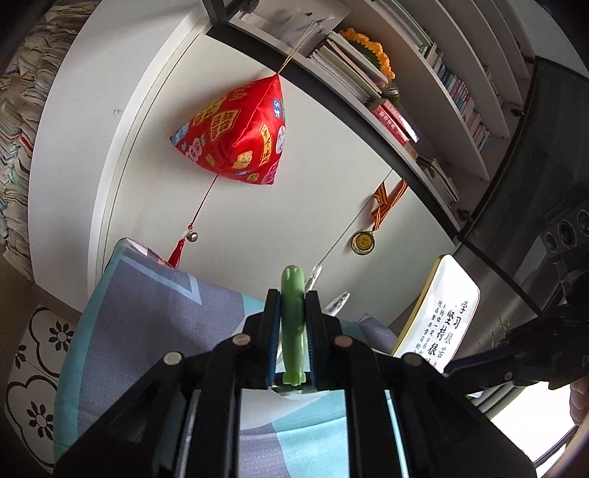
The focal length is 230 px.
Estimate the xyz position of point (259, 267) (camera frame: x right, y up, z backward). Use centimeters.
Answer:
(-8.8, -6.7, -54.2)

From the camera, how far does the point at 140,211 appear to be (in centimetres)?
39.4

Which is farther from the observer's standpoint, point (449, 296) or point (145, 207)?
point (145, 207)

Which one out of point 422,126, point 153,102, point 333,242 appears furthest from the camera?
point 422,126

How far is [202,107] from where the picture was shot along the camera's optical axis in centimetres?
32.9

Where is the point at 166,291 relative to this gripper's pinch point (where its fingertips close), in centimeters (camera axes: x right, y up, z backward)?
(-14.1, -2.2, -8.3)

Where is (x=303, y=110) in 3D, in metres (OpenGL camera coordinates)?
(0.015, 0.249, -0.381)

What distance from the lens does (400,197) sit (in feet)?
1.79

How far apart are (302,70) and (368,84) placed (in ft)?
0.60

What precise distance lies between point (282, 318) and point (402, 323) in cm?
97.0

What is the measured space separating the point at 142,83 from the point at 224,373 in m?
0.42

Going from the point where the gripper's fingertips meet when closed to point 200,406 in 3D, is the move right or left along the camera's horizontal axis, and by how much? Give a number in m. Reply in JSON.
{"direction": "left", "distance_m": 0.026}

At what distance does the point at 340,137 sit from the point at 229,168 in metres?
0.25

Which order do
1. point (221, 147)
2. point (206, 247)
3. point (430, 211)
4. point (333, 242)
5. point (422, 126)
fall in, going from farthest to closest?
point (422, 126) → point (430, 211) → point (333, 242) → point (206, 247) → point (221, 147)

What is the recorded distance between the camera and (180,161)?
370 mm

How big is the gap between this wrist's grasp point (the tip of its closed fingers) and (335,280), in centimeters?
52.3

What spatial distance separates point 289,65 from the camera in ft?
1.11

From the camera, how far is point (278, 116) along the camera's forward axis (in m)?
0.30

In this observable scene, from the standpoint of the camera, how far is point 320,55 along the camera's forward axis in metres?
0.38

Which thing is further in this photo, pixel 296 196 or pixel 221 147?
pixel 296 196

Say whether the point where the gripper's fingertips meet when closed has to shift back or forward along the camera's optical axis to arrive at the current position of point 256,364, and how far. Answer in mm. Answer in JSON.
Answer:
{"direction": "back", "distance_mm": 60}

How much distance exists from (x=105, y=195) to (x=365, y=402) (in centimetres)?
52.0

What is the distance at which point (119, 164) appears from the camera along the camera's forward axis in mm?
329

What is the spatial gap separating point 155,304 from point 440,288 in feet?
1.33

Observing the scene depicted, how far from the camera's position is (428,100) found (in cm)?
53.6

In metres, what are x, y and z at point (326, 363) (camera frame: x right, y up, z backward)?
(0.011, -0.044, -0.071)

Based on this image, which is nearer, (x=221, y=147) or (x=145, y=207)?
(x=221, y=147)
